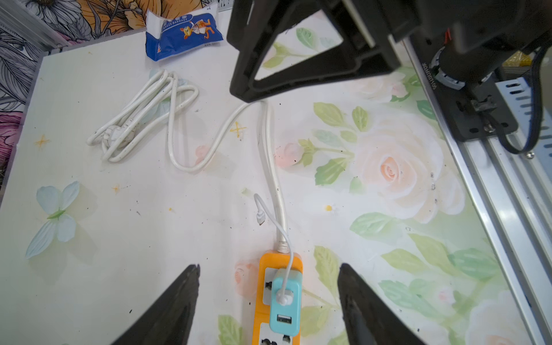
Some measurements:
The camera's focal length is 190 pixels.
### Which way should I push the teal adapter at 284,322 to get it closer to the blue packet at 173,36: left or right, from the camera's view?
left

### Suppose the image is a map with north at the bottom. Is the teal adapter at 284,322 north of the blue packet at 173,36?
yes

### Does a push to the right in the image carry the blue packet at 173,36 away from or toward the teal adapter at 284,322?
toward

